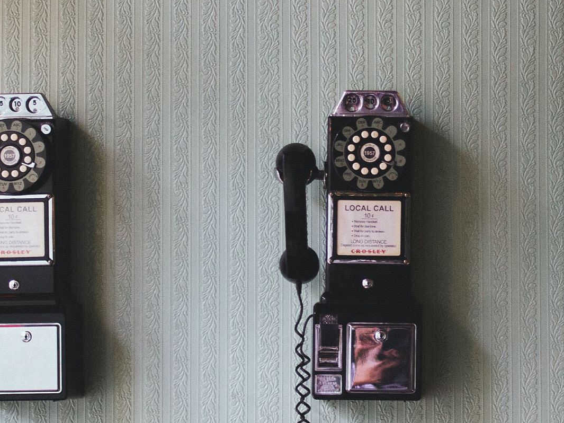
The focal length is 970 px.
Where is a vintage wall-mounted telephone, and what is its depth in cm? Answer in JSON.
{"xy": [359, 252], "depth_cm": 146.1}
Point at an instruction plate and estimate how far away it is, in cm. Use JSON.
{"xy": [14, 231], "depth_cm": 145.8}
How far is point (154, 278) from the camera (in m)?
1.525
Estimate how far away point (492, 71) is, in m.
1.513
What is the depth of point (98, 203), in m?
1.526
